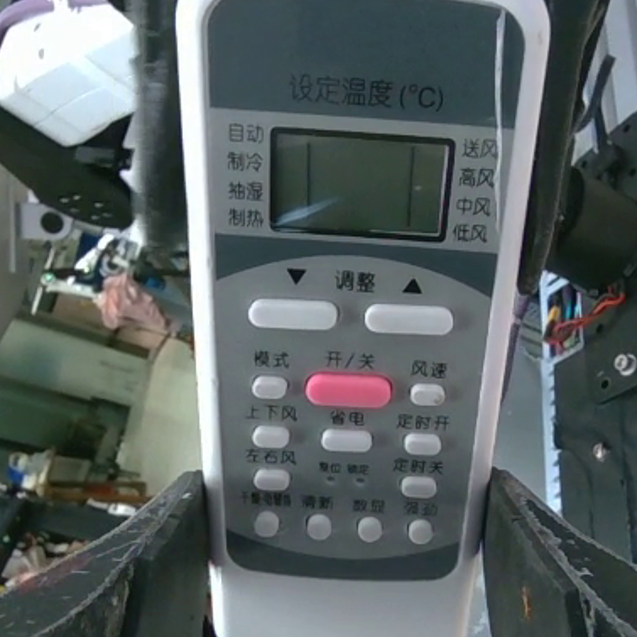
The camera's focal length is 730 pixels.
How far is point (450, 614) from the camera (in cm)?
14.8
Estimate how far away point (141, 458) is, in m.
5.083
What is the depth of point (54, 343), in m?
5.185
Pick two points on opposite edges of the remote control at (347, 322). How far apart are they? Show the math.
Physical span: about 5.2 cm
Edge pixels: (195, 322), (511, 322)
Span in pixels = 511 - 195 = 316 px
